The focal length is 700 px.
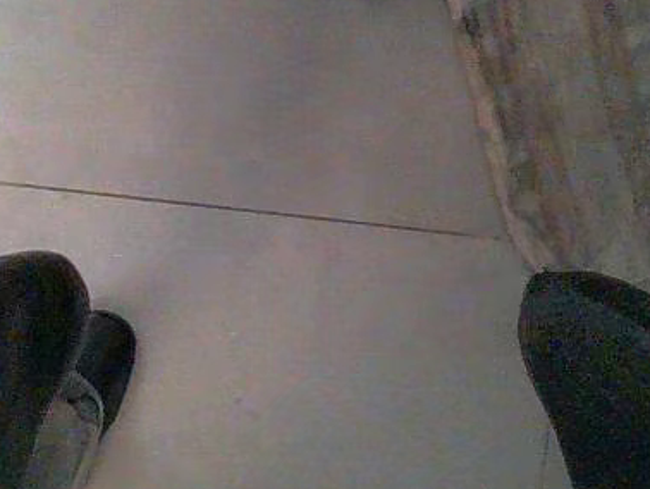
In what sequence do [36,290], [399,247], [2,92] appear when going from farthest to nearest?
[399,247], [2,92], [36,290]

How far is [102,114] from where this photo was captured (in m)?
0.597

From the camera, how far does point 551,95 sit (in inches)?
27.04

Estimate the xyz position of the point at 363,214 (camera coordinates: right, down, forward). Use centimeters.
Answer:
(3.4, -2.8, 65.2)

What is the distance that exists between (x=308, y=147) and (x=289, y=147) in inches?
0.69

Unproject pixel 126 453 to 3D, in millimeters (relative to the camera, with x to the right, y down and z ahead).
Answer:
(-179, 188, 616)

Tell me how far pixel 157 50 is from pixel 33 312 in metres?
0.567

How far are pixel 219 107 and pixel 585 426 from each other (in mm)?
563

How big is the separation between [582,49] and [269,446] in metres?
0.477

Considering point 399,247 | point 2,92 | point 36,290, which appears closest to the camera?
point 36,290

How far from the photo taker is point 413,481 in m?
0.668

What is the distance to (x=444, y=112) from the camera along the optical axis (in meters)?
0.668

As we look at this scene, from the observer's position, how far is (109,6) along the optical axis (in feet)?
1.948

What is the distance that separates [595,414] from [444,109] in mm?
605

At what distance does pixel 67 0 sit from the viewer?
587mm

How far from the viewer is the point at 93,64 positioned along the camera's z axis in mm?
594

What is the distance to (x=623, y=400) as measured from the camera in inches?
3.21

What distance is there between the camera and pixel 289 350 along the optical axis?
0.641 meters

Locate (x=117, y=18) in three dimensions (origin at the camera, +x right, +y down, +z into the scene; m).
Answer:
(-0.183, -0.200, 0.596)

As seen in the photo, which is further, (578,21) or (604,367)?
(578,21)

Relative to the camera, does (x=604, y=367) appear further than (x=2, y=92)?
No

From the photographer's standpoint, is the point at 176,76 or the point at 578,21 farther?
the point at 578,21

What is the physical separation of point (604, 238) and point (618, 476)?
0.665m
